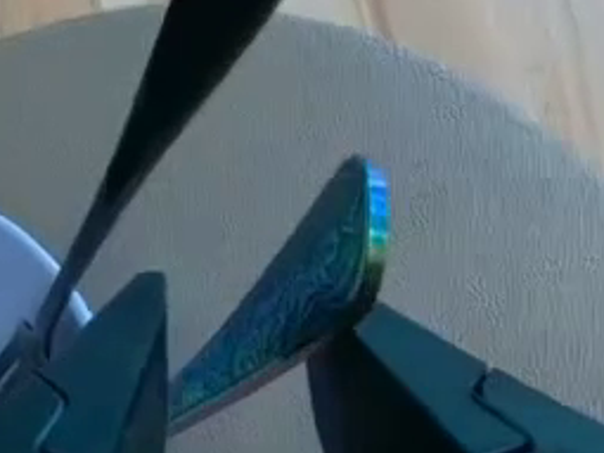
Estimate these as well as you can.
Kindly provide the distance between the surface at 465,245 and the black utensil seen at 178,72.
15 cm

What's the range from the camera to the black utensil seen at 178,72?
11 cm

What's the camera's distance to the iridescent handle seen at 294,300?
9 cm

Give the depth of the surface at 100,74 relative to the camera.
27 cm

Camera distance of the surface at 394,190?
25 cm

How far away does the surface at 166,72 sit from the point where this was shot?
12 cm

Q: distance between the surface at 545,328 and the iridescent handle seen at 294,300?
16 cm

